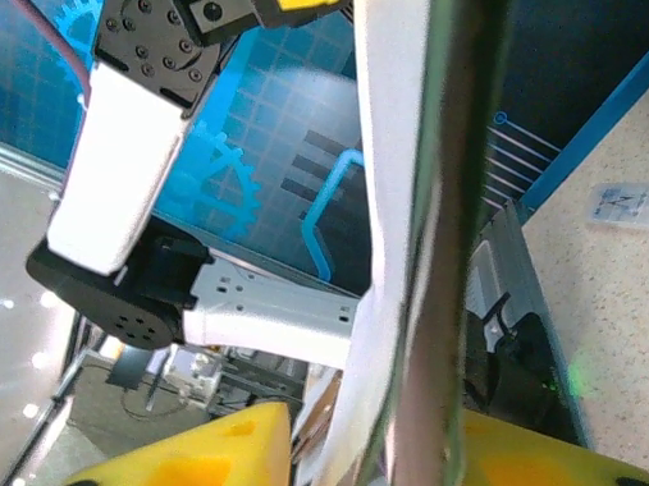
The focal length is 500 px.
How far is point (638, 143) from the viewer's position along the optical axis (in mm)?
493

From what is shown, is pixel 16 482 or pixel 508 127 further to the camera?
pixel 16 482

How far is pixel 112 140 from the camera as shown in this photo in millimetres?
289

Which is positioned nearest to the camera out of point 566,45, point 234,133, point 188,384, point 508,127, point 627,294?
point 627,294

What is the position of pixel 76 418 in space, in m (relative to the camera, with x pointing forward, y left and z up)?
(3.599, 1.756, -1.247)

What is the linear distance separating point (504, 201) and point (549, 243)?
0.15 meters

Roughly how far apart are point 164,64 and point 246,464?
22.8 centimetres

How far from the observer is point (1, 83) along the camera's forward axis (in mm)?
688

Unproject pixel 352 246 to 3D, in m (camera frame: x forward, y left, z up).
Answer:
(0.777, -0.044, -0.005)

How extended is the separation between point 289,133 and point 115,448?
3693 mm

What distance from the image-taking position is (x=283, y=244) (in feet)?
2.62

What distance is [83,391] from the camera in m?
3.54

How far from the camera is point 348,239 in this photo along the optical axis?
0.77 m

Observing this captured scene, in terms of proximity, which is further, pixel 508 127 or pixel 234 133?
pixel 234 133

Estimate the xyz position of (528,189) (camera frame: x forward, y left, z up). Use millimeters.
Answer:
(685, -283, 74)

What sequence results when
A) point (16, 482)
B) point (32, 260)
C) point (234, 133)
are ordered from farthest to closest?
point (16, 482) → point (234, 133) → point (32, 260)

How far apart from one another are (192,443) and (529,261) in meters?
0.58

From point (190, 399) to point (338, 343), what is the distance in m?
3.34

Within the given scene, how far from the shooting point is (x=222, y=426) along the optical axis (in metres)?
0.08

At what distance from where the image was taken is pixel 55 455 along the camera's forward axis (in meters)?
3.54

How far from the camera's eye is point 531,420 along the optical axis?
1.418 feet

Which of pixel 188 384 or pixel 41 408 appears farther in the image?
pixel 41 408

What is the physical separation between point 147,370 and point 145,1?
3.56 meters
